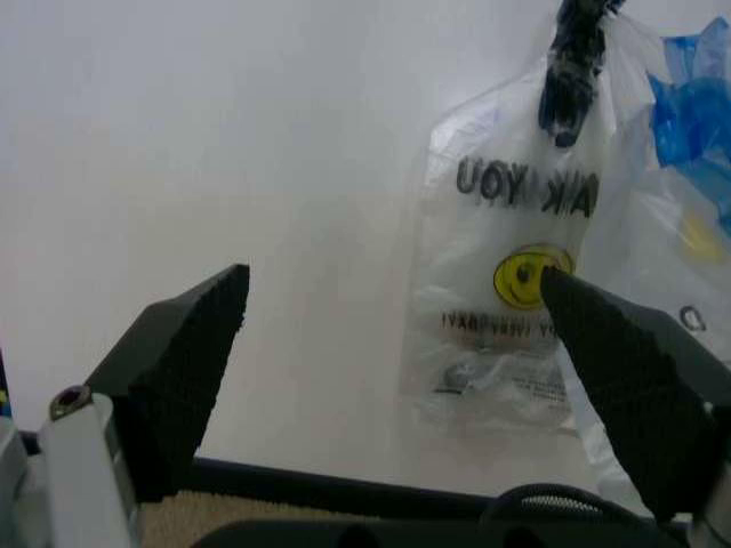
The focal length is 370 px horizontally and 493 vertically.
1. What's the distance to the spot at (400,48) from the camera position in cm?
approx. 46.3 centimeters
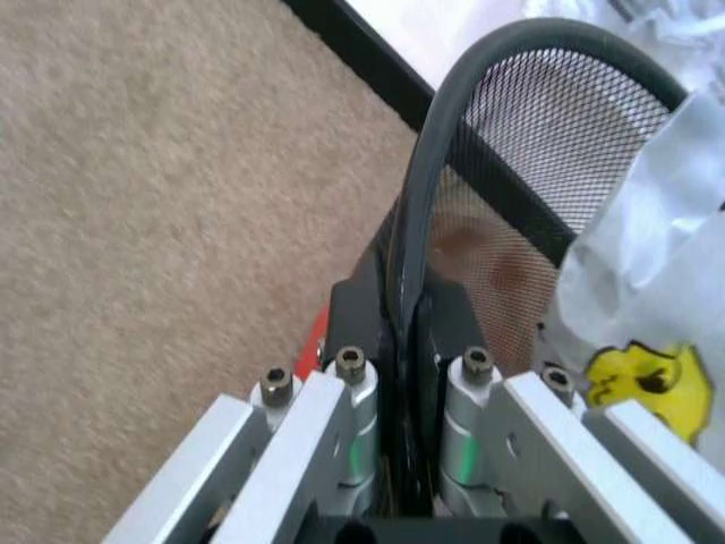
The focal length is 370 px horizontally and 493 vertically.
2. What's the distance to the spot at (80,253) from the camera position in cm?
approx. 28.6 centimeters
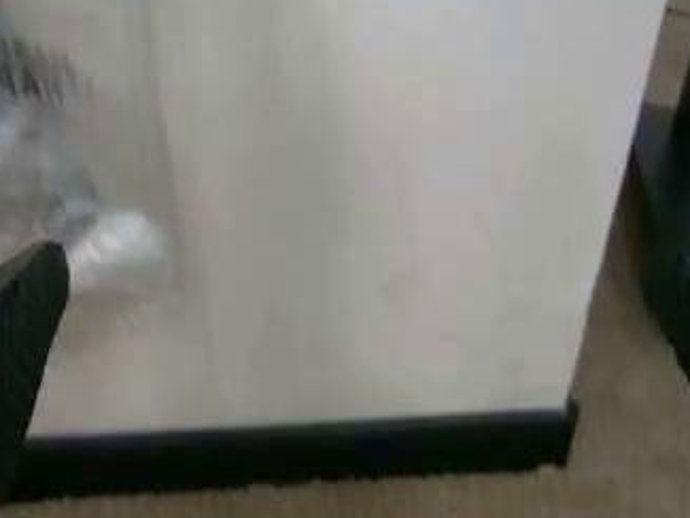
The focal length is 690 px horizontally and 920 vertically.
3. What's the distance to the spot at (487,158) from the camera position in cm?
approx. 53.2 centimeters
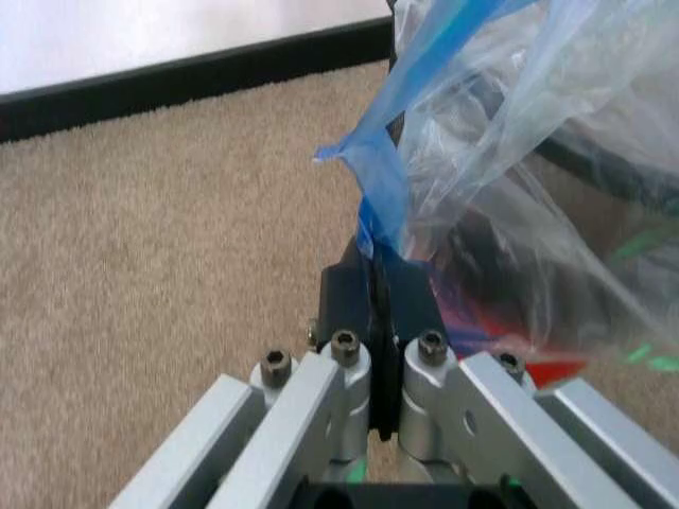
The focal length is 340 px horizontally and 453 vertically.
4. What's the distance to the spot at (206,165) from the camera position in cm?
approx. 45.5 centimeters
